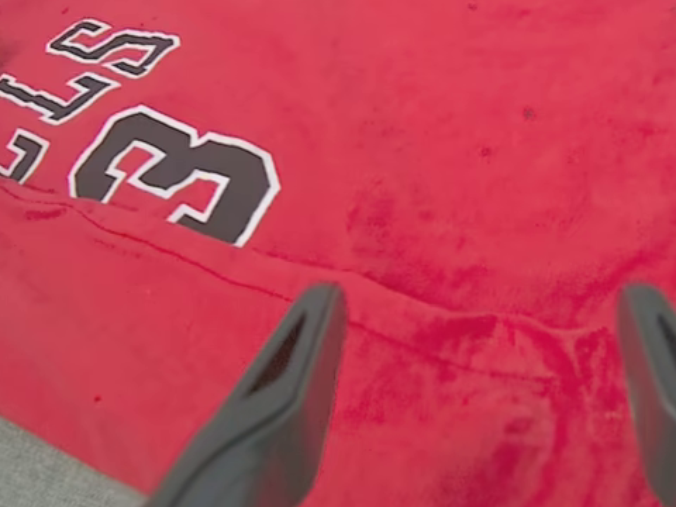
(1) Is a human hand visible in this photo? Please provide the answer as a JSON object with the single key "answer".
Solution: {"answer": "no"}
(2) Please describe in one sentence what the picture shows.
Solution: The picture shows a red fabric item with black, white-outlined lettering and a number at the upper left, lying partly folded on a grey surface, with two grey gripper fingers in the foreground.
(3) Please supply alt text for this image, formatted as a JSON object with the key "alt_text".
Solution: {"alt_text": "Two grey gripper fingers above a folded red cloth bearing black characters outlined in white"}
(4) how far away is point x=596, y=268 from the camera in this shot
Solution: 6.6 inches from the camera.
